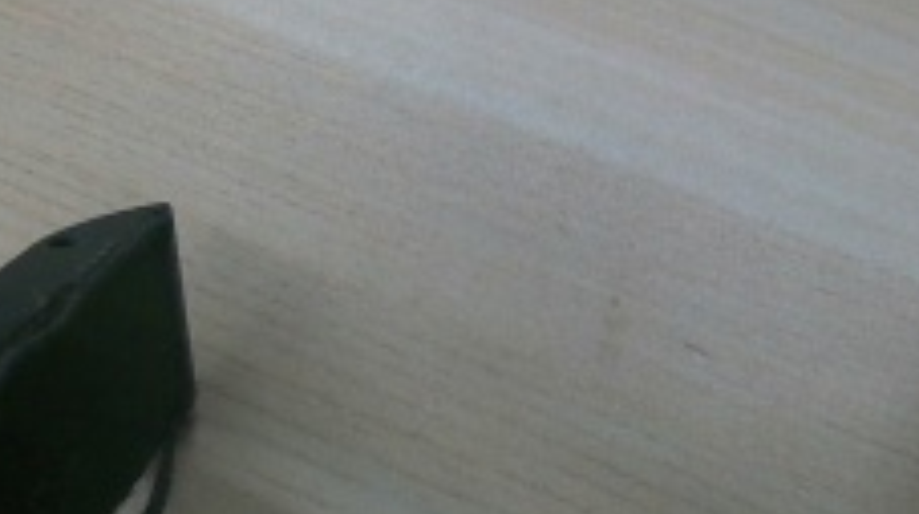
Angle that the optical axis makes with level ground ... 68 degrees
